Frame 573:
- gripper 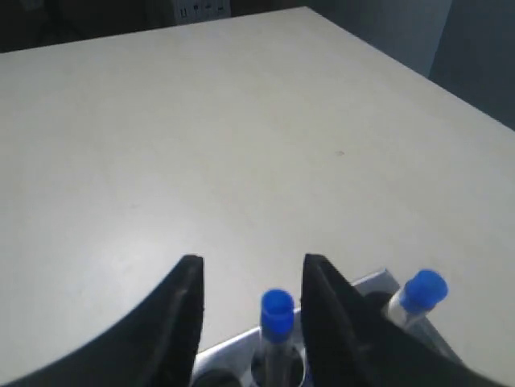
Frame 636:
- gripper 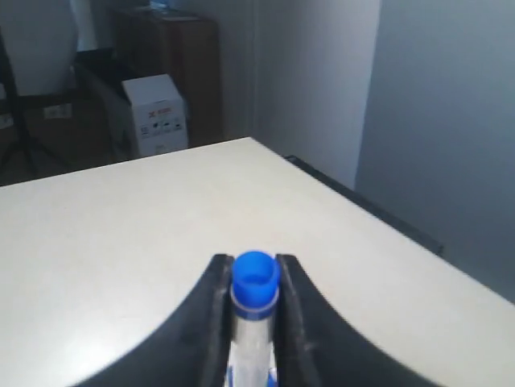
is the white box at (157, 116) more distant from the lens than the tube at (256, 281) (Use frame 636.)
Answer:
yes
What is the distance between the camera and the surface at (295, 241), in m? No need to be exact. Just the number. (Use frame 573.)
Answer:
0.32
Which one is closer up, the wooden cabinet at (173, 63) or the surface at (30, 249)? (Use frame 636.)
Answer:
surface at (30, 249)
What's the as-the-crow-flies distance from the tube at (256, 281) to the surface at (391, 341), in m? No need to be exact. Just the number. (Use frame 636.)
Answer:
0.37
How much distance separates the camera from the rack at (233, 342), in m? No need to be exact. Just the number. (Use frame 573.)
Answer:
0.16
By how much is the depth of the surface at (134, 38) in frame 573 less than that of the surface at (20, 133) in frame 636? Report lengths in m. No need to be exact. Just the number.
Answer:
0.81
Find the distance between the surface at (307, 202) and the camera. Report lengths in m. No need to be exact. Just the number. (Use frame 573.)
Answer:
0.35
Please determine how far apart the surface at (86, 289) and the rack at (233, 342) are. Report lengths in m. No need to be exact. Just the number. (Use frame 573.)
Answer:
0.16
